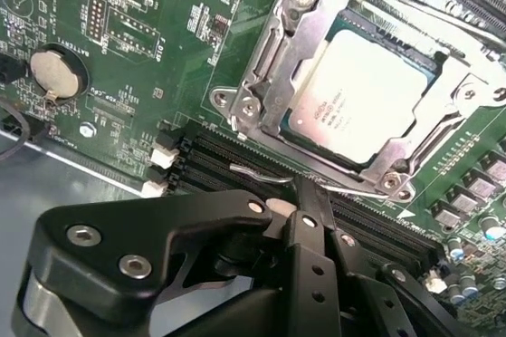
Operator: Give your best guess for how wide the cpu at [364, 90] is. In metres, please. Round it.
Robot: Something like 0.04 metres.
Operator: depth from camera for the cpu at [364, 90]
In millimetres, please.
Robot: It's 135 millimetres away.
